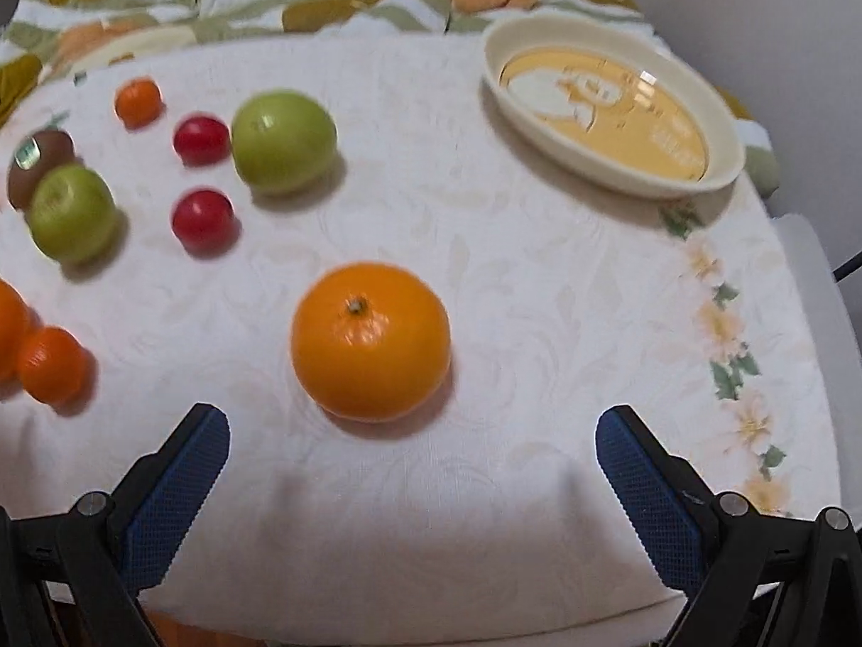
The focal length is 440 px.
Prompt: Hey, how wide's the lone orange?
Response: 55 millimeters

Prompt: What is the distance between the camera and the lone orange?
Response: 137 millimeters

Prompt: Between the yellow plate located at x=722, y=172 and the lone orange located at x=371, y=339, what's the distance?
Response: 242 millimeters

